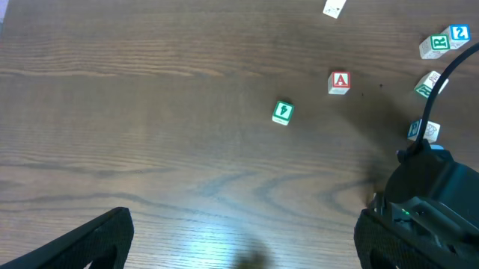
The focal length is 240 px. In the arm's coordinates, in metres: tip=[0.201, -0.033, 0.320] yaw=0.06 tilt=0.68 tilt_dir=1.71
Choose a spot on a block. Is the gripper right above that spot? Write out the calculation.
Block: pixel (285, 108)
Spot straight below the gripper: (252, 195)
Gap right in the picture ≈ 0.056 m
Gap up in the picture ≈ 0.146 m
Picture right, in the arm's axes = (cos(yaw), sin(yaw)) = (cos(0.06), sin(0.06)) = (0.998, 0.060)
Picture up, in the arm's axes = (-sin(yaw), cos(yaw)) = (-0.060, 0.998)
Move = gap right × picture right + gap up × picture up = 0.056 × (0.998, 0.060) + 0.146 × (-0.060, 0.998) = (0.047, 0.149) m
Goal = tip + move = (0.201, -0.033) + (0.047, 0.149) = (0.248, 0.116) m
Distance to move = √(0.047² + 0.149²) = 0.156 m
Lined up (within 0.02 m)? 0.156 ≥ 0.02, so no
